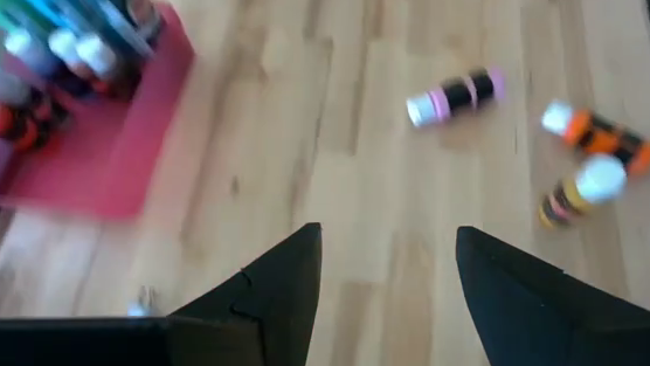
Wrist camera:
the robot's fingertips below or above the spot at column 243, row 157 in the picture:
below
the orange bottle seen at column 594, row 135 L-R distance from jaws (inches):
8.4 to the right
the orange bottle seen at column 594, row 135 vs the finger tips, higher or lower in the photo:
higher
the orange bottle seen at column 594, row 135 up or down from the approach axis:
down
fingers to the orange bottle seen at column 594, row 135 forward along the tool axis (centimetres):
24.9
